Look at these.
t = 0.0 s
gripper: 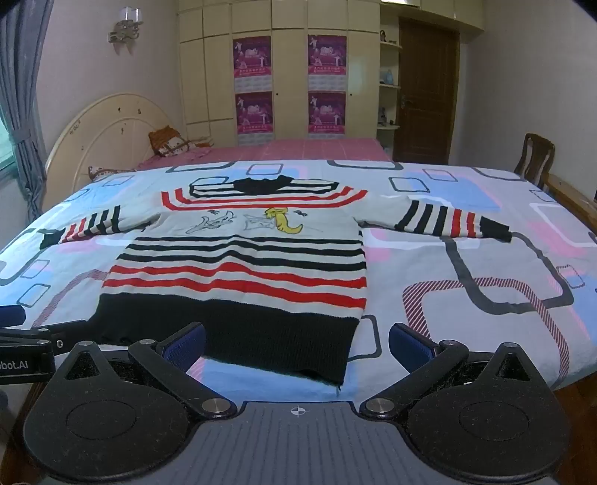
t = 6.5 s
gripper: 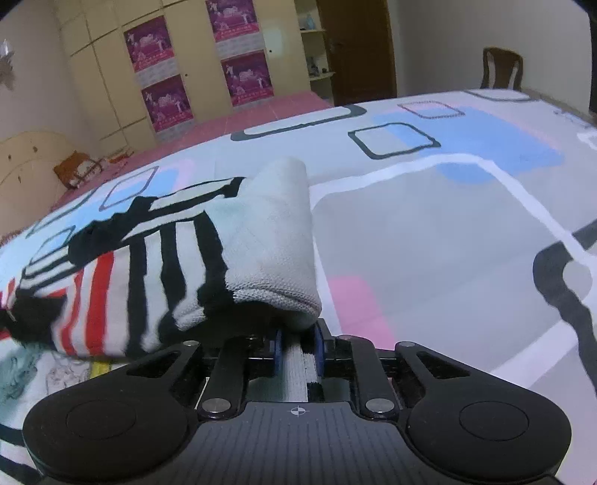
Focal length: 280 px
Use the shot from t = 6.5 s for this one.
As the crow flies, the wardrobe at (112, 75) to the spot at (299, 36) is 158.9 cm.
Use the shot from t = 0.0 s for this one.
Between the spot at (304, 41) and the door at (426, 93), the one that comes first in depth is the spot at (304, 41).
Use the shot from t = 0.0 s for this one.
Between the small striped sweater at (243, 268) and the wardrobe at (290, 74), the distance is 251.9 cm.
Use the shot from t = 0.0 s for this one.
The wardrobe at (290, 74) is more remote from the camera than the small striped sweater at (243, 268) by 183.1 cm.
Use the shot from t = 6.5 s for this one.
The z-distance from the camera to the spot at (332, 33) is 187.7 cm.
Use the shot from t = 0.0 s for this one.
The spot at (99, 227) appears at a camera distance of 49.6 cm.
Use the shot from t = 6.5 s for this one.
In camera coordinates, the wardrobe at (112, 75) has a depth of 153.3 cm.
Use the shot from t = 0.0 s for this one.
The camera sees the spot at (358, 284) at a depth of 35.6 cm.
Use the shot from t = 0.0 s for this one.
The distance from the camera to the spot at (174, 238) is 46.6 cm.
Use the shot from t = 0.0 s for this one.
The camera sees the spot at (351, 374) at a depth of 25.2 cm.
